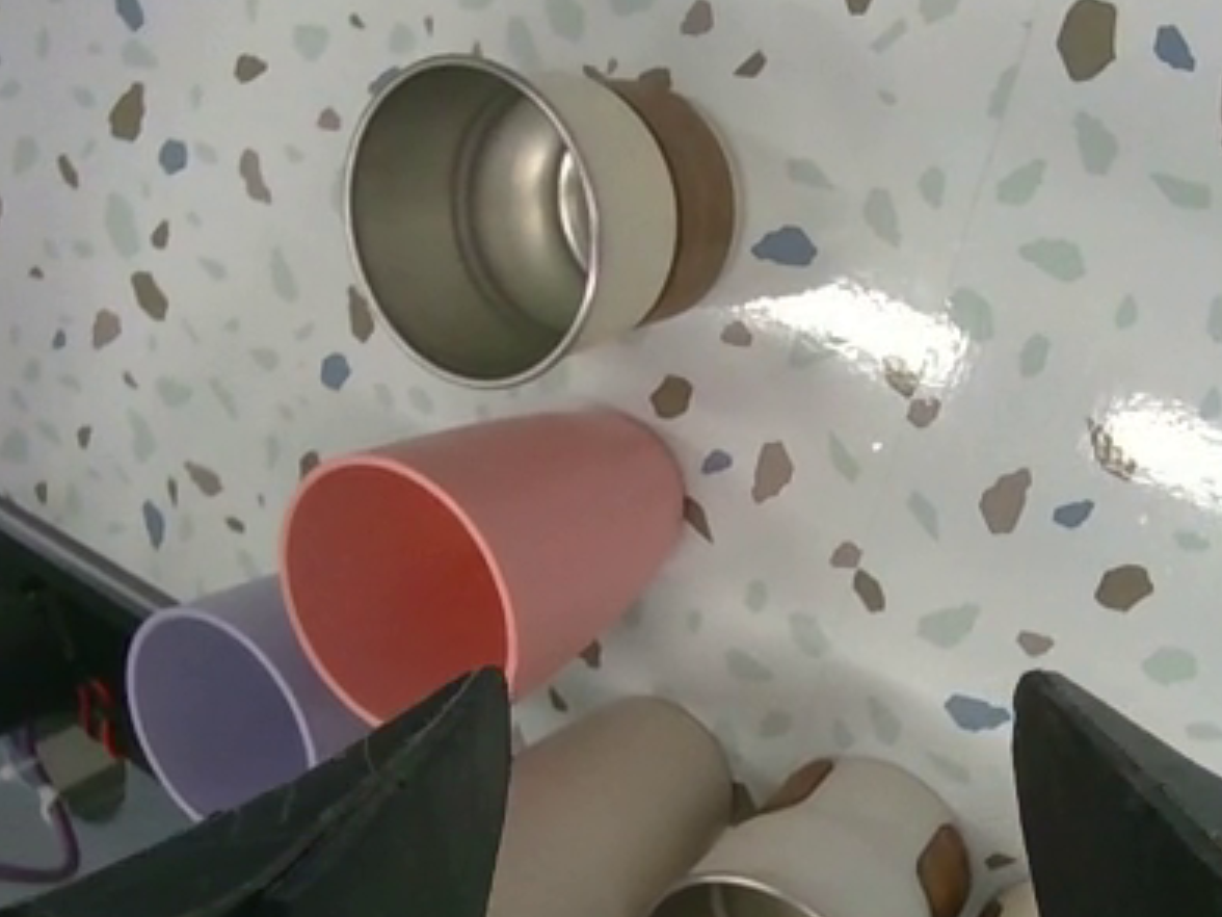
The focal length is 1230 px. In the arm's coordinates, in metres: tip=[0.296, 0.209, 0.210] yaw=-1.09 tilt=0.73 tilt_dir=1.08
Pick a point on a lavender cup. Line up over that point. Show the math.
Lavender cup: pixel (216, 703)
Spot straight below the gripper: (1108, 422)
Offset right in the image ~ -0.261 m
Offset up in the image ~ -0.101 m
Image right, in the arm's axes = (cos(yaw), sin(yaw)) = (cos(-1.09), sin(-1.09)) = (0.462, -0.887)
Image up, in the arm's axes = (-sin(yaw), cos(yaw)) = (0.887, 0.462)
Move = offset right * image right + offset up * image up = -0.261 * (0.462, -0.887) + (-0.101) * (0.887, 0.462) = (-0.210, 0.185) m
New position = tip + move = (0.296, 0.209) + (-0.210, 0.185) = (0.086, 0.394) m
Length of the move = sqrt((-0.210)**2 + 0.185**2) = 0.280 m
Lined up already (within 0.02 m)? 0.280 >= 0.02, so no
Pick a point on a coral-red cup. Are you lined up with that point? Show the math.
Coral-red cup: pixel (447, 603)
Spot straight below the gripper: (1108, 422)
Offset right in the image ~ -0.174 m
Offset up in the image ~ -0.058 m
Image right, in the arm's axes = (cos(yaw), sin(yaw)) = (cos(-1.09), sin(-1.09)) = (0.462, -0.887)
Image up, in the arm's axes = (-sin(yaw), cos(yaw)) = (0.887, 0.462)
Move = offset right * image right + offset up * image up = -0.174 * (0.462, -0.887) + (-0.058) * (0.887, 0.462) = (-0.132, 0.128) m
New position = tip + move = (0.296, 0.209) + (-0.132, 0.128) = (0.164, 0.337) m
Length of the move = sqrt((-0.132)**2 + 0.128**2) = 0.184 m
Lined up (within 0.02 m)? 0.184 >= 0.02, so no
